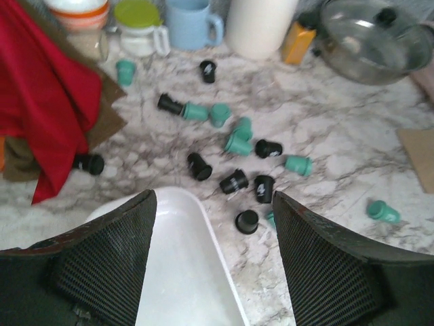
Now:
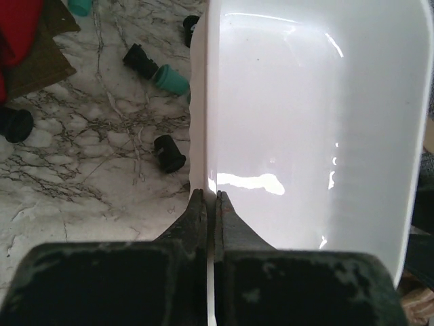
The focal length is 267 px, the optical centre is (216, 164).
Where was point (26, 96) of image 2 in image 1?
[99, 146]
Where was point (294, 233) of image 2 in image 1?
hidden
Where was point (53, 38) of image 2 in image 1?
[111, 105]
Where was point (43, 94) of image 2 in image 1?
[109, 142]
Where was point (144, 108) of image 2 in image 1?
[178, 137]
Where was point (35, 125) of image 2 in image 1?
[106, 164]
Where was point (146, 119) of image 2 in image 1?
[180, 144]
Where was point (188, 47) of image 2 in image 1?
[207, 83]
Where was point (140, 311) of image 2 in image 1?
on the gripper
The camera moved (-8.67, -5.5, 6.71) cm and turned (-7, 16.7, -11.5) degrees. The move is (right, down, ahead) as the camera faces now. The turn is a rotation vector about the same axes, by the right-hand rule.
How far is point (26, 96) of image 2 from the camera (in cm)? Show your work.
Same point in image 1: (99, 146)
Lens distortion: small
Without the rotation = (99, 146) rotated by (7, -16.7, 11.5) degrees = (-3, 68)
Shift in x = -3 − 26 = -29 px
Pixels from centre = -3 − 216 = -219 px
Depth = (focal length × move right − pixels from centre × move ahead) ÷ shift = (267 × (-8.67) − (-219) × 6.71) ÷ (-29) = (-2314.89 − (-1469.49)) ÷ (-29) = -845.4 ÷ (-29) = 29.2 cm
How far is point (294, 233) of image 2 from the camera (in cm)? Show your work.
Same point in image 1: hidden, so can't triangulate
Estimated depth ≈ 23.6 cm
